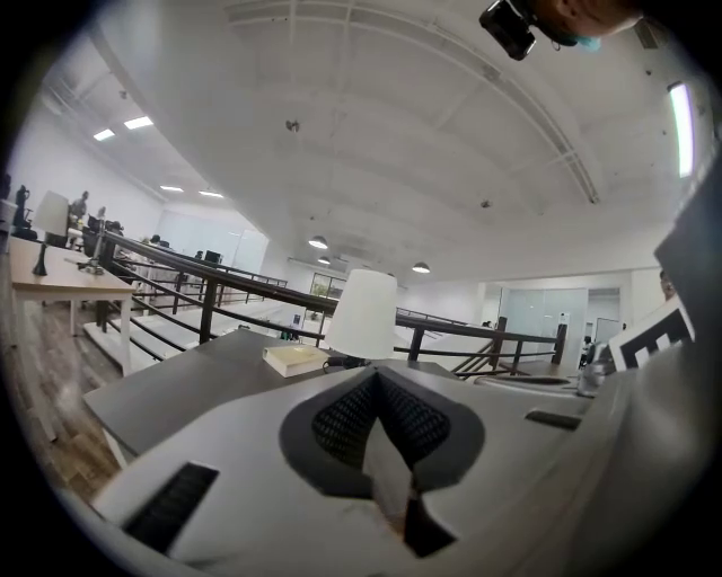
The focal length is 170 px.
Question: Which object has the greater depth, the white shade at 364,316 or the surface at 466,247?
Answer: surface at 466,247

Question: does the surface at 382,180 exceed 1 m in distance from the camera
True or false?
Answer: true

